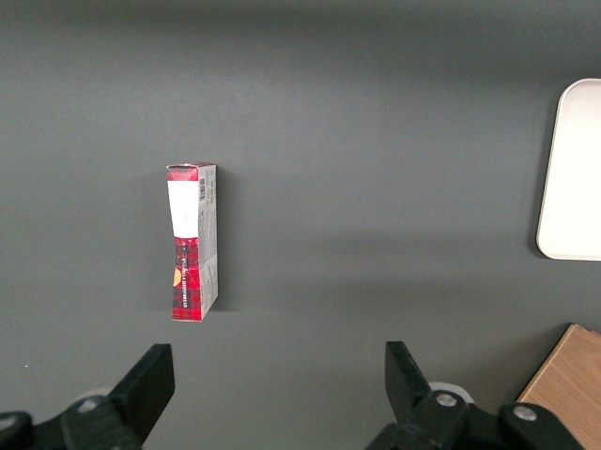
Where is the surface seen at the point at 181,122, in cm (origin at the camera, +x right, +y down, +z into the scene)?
(-17.2, -15.3, 51.4)

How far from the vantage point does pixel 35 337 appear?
0.574 metres

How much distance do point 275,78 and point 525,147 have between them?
1.225 ft

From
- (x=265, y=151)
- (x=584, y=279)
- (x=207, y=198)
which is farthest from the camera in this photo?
(x=584, y=279)

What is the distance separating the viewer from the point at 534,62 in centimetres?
50.4

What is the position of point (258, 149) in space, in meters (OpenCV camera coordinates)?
(-0.064, -0.116, 0.524)

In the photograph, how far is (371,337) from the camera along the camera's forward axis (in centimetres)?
58.0

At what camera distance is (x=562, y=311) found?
575 mm

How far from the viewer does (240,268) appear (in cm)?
55.9

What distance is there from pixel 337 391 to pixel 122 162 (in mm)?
489

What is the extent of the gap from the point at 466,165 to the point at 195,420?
0.593 metres

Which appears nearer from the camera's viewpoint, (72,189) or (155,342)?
(72,189)

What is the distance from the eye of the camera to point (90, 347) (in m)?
0.579

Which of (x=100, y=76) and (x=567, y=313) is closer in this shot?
(x=100, y=76)

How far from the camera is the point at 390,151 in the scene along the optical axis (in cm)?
52.5

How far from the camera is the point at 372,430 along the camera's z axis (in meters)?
0.635

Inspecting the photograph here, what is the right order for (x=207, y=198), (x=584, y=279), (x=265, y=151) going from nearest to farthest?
(x=207, y=198) < (x=265, y=151) < (x=584, y=279)

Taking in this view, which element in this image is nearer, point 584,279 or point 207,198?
point 207,198

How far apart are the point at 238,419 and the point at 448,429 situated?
603 mm

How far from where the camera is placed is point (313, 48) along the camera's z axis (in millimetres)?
498

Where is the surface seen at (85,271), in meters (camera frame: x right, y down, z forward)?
(-0.332, 0.064, 0.554)

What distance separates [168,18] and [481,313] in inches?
24.87

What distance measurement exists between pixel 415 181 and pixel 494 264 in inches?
7.20
